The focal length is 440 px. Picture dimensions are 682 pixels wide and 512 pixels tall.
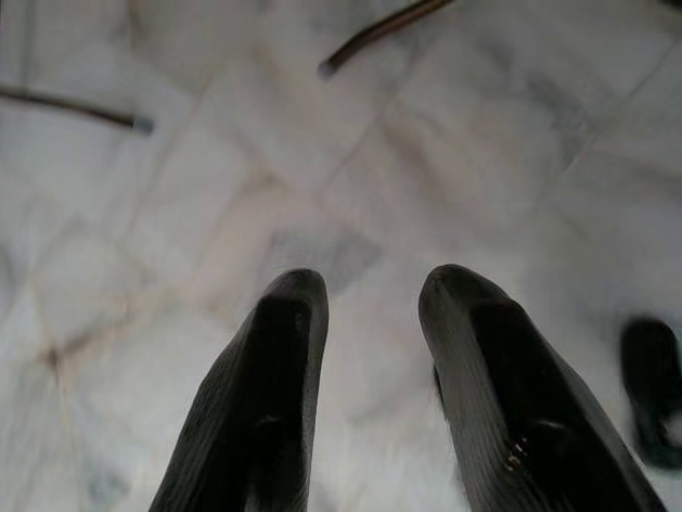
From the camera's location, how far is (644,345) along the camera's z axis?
59.0cm

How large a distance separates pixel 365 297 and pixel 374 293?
0.049ft

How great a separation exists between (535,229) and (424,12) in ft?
1.15

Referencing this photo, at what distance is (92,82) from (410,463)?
86.6 cm

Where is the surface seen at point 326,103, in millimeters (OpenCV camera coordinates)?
(-23, -256, 744)

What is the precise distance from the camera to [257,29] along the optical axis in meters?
0.79

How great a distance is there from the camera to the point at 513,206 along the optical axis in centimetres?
65.1

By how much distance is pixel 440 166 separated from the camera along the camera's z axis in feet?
2.23

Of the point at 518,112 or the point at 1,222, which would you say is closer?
the point at 518,112

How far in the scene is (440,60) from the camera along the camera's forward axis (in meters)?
0.72

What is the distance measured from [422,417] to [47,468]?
647mm

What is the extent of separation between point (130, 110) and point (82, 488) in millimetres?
663

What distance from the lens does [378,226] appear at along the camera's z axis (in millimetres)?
681

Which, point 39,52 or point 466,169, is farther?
point 39,52

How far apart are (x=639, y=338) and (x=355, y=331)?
1.290 ft

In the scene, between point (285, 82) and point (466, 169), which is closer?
point (466, 169)

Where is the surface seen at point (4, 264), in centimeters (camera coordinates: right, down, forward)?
(-62.3, 1.5, 82.1)

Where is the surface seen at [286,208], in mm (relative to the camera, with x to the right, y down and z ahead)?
(-88, -76, 722)

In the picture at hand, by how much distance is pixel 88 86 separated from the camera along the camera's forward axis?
32.60 inches

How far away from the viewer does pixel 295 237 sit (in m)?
0.71

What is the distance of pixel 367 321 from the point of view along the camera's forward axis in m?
0.67
